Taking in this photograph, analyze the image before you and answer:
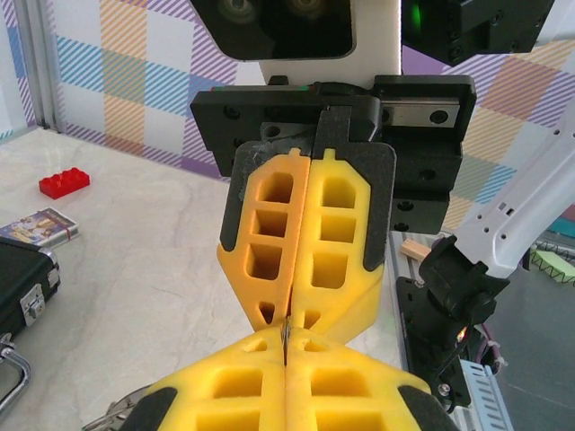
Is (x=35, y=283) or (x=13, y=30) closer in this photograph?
(x=35, y=283)

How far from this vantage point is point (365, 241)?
0.101m

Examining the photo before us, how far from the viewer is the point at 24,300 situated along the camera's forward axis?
338 millimetres

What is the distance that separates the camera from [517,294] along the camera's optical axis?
2.039 ft

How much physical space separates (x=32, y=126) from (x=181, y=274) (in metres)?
0.527

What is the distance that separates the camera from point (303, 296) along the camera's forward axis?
99 mm

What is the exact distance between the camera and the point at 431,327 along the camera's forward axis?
0.453 m

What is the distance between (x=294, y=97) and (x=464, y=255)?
1.199 ft

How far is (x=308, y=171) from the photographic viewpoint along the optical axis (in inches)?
4.30

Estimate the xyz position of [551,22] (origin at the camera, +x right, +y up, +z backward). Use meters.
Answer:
(0.154, 0.111, -0.200)

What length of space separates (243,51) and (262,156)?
32 mm

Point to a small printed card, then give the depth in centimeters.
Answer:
(40, 226), 45.8 centimeters

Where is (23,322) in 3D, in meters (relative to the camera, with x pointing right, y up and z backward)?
(-0.256, -0.105, -0.346)

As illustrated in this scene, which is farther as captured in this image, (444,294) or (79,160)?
(79,160)

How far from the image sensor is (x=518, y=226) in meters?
0.373

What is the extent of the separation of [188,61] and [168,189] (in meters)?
0.246

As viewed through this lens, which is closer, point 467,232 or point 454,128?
point 454,128

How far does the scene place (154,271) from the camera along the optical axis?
0.469 metres
